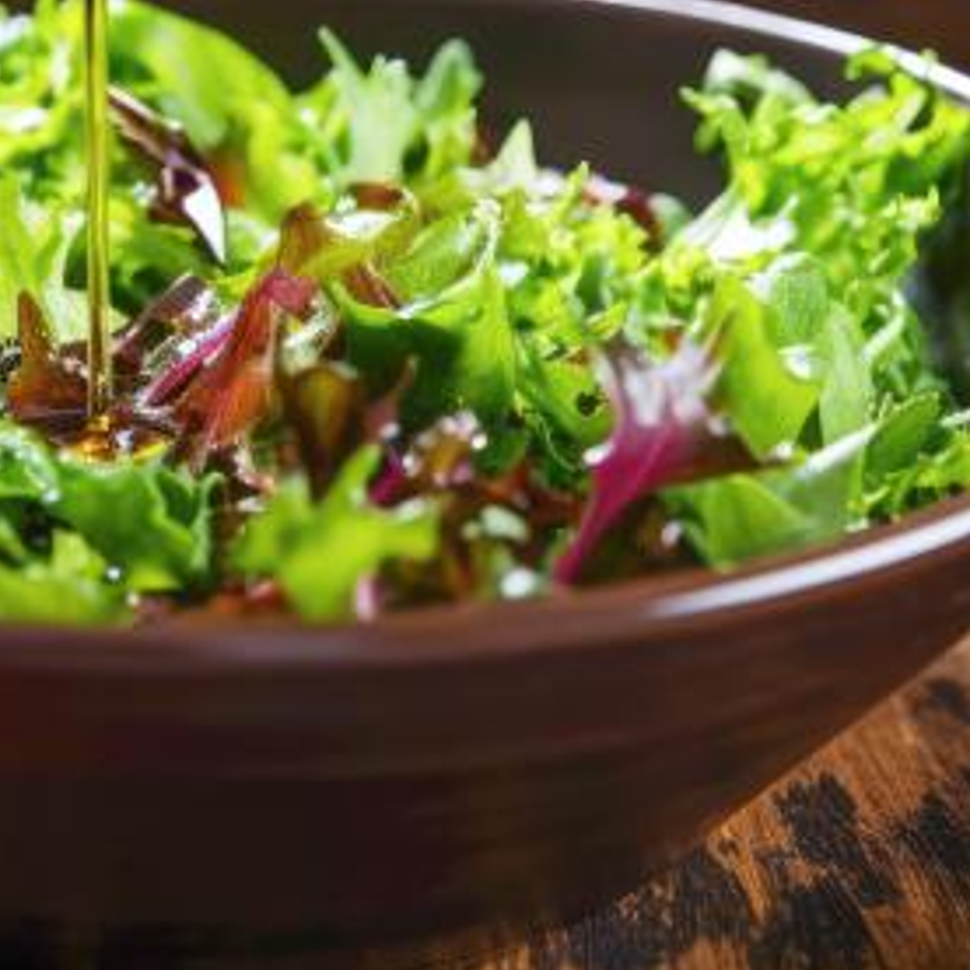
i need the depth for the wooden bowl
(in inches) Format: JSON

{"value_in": 22}

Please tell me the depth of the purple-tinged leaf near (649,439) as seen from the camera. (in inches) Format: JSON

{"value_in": 24}

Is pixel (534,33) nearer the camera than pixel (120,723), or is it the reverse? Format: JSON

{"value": "pixel (120,723)"}

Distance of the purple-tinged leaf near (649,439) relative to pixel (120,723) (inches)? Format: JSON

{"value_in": 4}

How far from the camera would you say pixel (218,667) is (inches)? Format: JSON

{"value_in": 21}

